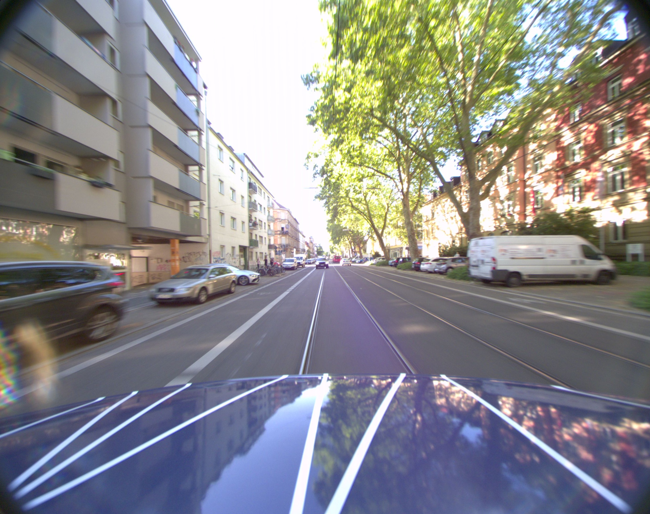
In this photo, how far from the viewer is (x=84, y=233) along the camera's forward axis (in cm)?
1047

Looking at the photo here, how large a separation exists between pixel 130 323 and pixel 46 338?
10.1 feet

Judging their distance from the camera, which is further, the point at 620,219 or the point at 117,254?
the point at 620,219

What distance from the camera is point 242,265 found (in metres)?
30.5

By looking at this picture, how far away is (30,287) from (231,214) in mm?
23727

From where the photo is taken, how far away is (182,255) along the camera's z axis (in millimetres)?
21156

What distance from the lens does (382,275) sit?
64.0 ft

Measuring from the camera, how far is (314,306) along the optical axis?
25.9ft

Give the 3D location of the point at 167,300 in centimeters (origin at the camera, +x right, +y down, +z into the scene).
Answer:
(-542, 138, 777)

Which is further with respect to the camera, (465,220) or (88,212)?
(465,220)

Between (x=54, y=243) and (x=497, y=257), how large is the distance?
19095mm

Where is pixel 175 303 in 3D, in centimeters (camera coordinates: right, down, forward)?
(-520, 153, 789)

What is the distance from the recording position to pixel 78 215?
8816 millimetres

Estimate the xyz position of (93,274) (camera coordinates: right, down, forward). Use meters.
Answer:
(-5.07, 0.32, 4.97)

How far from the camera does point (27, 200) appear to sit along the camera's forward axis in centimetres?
732

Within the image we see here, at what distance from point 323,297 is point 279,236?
178 feet

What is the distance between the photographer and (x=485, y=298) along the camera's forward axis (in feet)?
29.2

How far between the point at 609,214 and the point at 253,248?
118 feet

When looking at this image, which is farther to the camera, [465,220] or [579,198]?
[579,198]

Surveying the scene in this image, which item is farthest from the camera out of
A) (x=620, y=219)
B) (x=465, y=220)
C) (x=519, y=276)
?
(x=620, y=219)

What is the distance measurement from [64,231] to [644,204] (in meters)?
32.4

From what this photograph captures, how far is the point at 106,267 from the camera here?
11.4 metres

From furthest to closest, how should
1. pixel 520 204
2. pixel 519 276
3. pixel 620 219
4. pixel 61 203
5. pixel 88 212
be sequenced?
pixel 520 204
pixel 620 219
pixel 519 276
pixel 88 212
pixel 61 203
